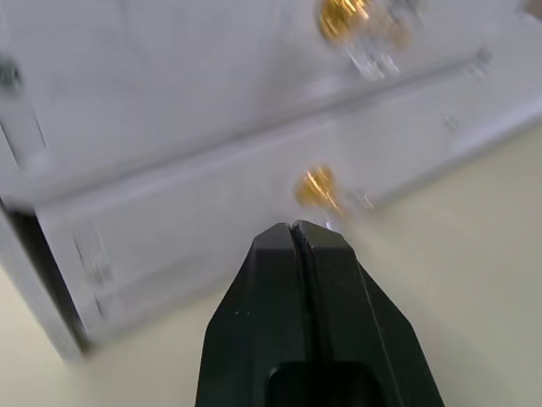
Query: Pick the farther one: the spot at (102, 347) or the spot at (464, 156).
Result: spot at (464, 156)
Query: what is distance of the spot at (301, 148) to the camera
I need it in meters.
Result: 0.116
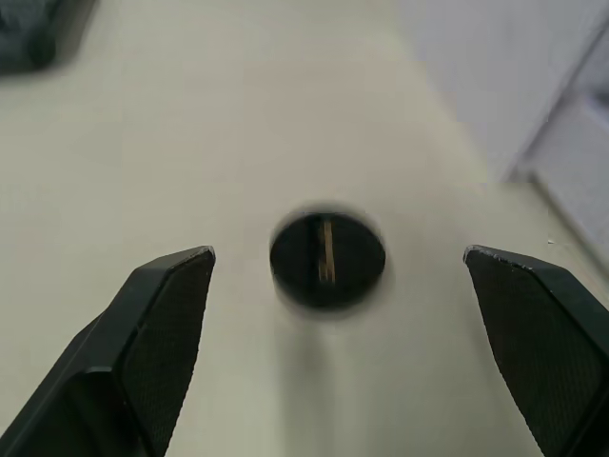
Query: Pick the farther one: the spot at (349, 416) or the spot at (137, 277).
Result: spot at (349, 416)
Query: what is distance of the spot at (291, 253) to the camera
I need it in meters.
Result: 0.178
